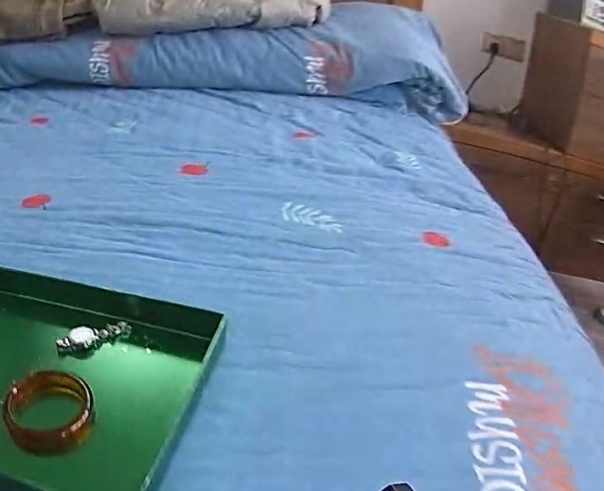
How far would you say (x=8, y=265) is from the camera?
21.06 inches

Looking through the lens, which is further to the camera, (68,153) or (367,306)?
(68,153)

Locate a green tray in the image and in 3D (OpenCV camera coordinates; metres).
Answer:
[127, 438], at (-0.130, 0.146, 0.361)

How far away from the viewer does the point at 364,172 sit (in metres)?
0.913

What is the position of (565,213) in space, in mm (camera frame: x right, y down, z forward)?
(898, -140, 1616)

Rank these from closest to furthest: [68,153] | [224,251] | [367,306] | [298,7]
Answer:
[367,306] < [224,251] < [68,153] < [298,7]

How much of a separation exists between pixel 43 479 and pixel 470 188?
2.823 ft

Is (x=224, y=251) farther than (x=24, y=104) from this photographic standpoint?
No

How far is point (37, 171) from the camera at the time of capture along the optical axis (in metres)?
0.771

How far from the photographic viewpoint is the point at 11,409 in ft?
1.146

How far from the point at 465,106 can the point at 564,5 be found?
69.7 centimetres

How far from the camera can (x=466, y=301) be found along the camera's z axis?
60.3cm

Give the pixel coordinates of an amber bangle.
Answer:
(48, 410)

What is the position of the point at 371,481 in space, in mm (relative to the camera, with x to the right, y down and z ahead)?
(59, 172, 363)

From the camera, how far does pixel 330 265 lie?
2.047 feet

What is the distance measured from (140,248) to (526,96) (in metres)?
1.705

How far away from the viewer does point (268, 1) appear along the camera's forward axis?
4.089 feet

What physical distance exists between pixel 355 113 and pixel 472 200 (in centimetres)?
45.5

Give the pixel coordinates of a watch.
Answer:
[87,339]

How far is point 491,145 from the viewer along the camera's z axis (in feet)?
5.033
